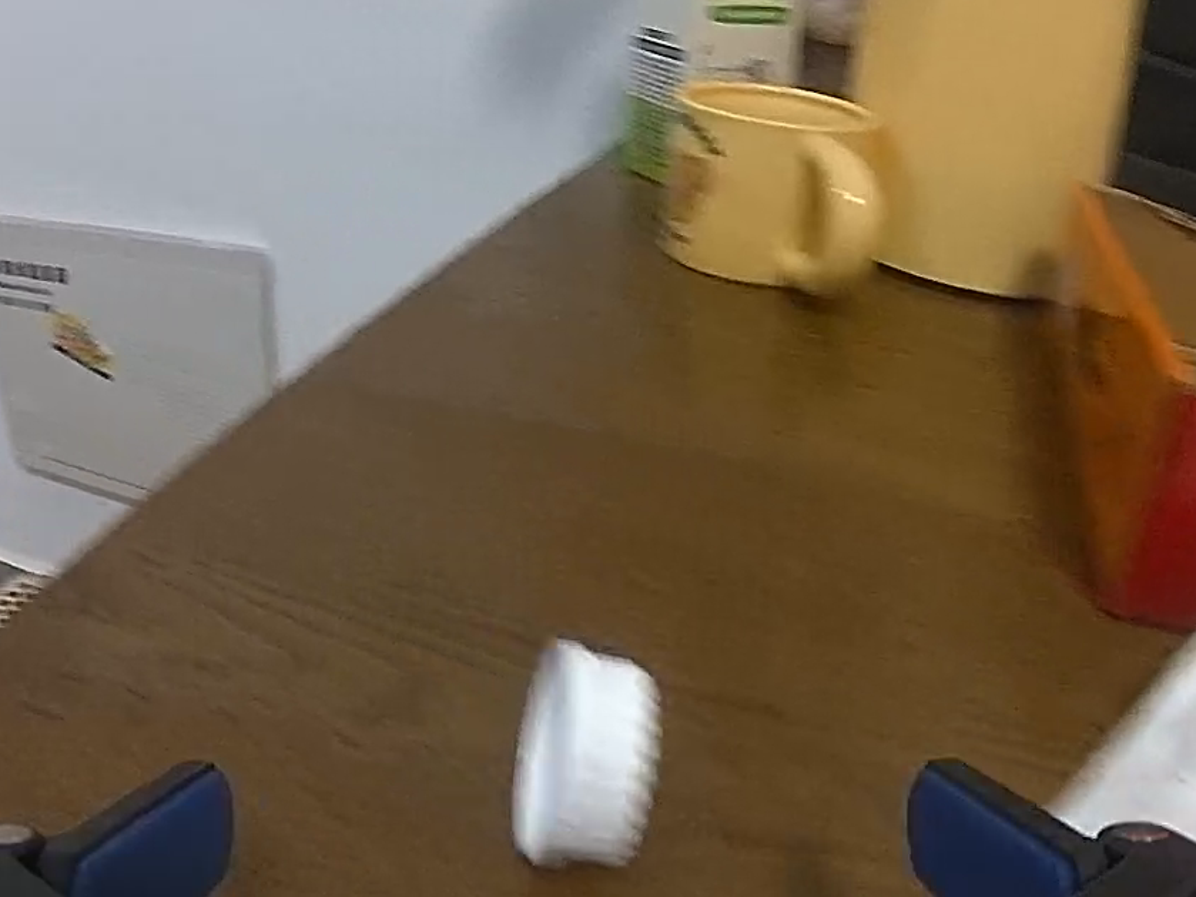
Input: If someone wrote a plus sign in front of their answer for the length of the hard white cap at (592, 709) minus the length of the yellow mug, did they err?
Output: yes
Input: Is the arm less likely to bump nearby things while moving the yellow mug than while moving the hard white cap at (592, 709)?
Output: no
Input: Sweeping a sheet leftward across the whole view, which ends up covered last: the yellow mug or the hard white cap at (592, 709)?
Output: the hard white cap
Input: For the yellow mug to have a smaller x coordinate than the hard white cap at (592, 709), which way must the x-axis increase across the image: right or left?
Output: left
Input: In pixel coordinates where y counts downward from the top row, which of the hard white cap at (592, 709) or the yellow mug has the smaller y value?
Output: the yellow mug
